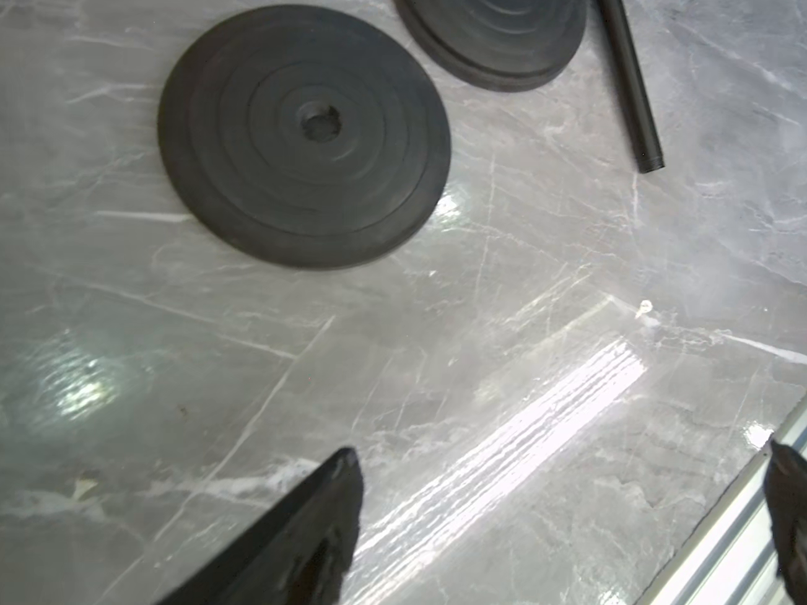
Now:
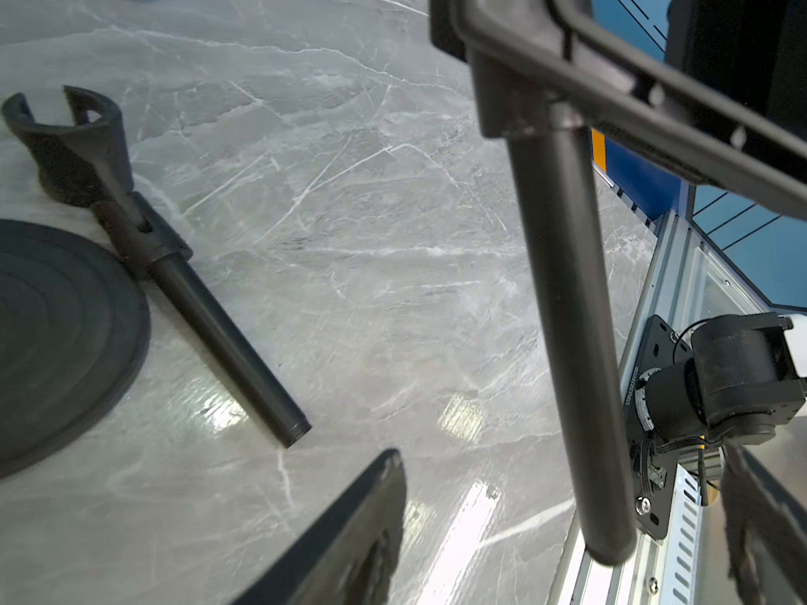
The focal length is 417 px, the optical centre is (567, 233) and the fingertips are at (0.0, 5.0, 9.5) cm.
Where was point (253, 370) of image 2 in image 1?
[641, 100]
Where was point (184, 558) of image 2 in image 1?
[575, 209]
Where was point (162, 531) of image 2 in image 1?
[566, 183]
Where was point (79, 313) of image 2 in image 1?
out of view
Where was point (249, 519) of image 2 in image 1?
[611, 209]
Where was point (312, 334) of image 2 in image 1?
[669, 96]
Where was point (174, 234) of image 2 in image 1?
out of view
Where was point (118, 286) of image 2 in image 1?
out of view
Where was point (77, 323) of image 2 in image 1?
out of view
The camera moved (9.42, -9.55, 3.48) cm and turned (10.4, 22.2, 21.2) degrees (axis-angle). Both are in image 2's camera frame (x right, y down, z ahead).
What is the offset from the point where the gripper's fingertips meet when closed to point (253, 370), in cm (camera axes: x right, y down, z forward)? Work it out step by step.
In image 1: (641, 100)
Lens distortion: small
Corrected for the turn = (641, 100) rotated by (-10.4, -22.2, -21.2) degrees = (442, 189)
Disparity in x = 442 - 253 = 189 px
Pixels from centre = 442 - 567 = -125 px
Depth = (focal length * move right - pixels from centre * move ahead) / disparity = (417 * 9.42 - (-125) * 3.48) / 189 = (3928.14 - (-435)) / 189 = 4363.14 / 189 = 23.1 cm
Right of the camera ~ -17.4 cm
Down from the camera ~ 7.2 cm
Offset = (right, down, depth) - fingertips = (-17.4, 7.2, 23.1) - (0.0, 5.0, 9.5) = (-17.4, 2.2, 13.6) cm
Between the fingers? no
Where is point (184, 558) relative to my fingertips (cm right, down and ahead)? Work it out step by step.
In image 1: (575, 209)
Lens distortion: small, but non-square pixels can throw off triangulation
Depth by eye ~ 19.3 cm
Right of the camera ~ -17.8 cm
Down from the camera ~ 14.2 cm
Offset = (right, down, depth) - fingertips = (-17.8, 14.2, 19.3) - (0.0, 5.0, 9.5) = (-17.8, 9.2, 9.8) cm
Between the fingers? no
